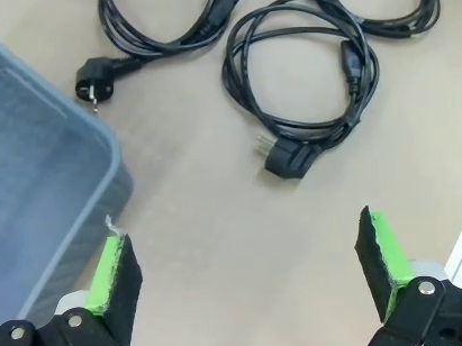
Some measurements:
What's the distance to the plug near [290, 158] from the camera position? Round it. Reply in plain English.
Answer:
Estimated at 36 centimetres.
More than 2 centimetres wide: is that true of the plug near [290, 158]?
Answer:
Yes
